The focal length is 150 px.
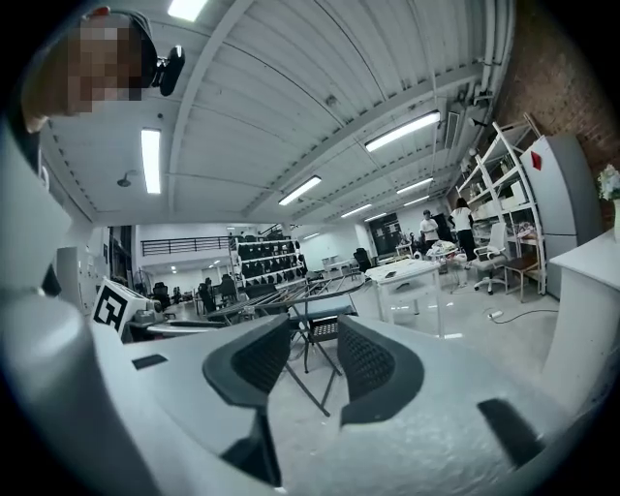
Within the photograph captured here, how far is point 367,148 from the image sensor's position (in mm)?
1980

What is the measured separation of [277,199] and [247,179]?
3.964ft

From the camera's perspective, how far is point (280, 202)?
10.928 feet

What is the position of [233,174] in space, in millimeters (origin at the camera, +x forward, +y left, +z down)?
(2386, 1444, -1261)

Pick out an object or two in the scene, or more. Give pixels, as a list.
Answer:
- rack (291, 305)

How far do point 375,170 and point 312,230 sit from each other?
9.251 ft

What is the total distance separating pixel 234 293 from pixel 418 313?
4.124 m

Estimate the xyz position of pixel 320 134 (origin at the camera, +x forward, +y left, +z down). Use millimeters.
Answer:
(1981, -138, -1705)

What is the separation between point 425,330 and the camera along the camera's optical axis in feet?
4.093

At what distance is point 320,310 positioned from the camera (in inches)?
48.77

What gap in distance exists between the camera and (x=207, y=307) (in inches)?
94.28

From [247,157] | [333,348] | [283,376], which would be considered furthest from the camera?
[247,157]

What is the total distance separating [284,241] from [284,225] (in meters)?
0.793

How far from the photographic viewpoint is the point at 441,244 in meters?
2.016

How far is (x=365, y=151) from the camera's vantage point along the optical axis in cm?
260.0

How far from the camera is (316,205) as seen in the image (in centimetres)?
453.4

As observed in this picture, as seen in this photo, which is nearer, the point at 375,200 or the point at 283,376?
the point at 283,376

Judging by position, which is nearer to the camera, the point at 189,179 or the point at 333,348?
the point at 333,348
